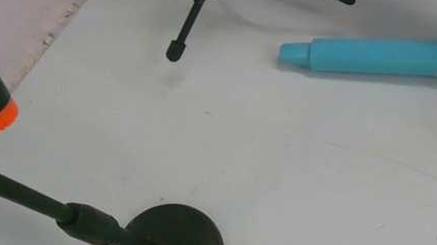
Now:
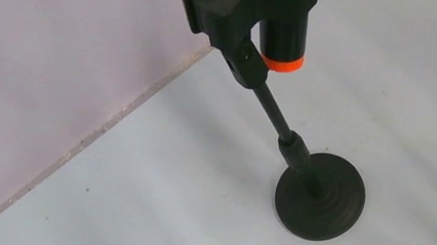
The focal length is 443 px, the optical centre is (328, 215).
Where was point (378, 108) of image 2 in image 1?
[206, 132]
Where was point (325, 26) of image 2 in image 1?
[118, 56]
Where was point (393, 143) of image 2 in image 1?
[236, 167]
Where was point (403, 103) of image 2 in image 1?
[233, 117]
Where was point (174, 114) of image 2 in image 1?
out of view
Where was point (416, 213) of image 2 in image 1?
[288, 240]
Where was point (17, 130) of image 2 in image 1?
out of view
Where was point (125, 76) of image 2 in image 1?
out of view
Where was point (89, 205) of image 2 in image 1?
out of view
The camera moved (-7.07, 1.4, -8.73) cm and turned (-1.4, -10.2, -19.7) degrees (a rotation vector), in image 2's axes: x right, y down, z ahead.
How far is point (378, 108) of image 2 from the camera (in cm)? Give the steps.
Same point in image 1: (206, 132)
Lens distortion: small
Without the rotation = (206, 132) rotated by (1.4, 10.2, 19.7) degrees = (322, 101)
Disparity in x = 322 - 378 = -56 px
Pixels from centre = 322 - 328 = -6 px
Depth = (focal length * move right - pixels from centre * move ahead) / disparity = (443 * (-7.07) - (-6) * (-8.73)) / (-56) = (-3132.01 - 52.38) / (-56) = -3184.39 / (-56) = 56.9 cm
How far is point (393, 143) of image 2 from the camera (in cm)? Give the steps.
Same point in image 1: (236, 167)
Lens distortion: small
Without the rotation = (236, 167) rotated by (1.4, 10.2, 19.7) degrees = (337, 143)
Disparity in x = 337 - 393 = -56 px
Pixels from centre = 337 - 328 = 9 px
Depth = (focal length * move right - pixels from centre * move ahead) / disparity = (443 * (-7.07) - 9 * (-8.73)) / (-56) = (-3132.01 - (-78.57)) / (-56) = -3053.44 / (-56) = 54.5 cm
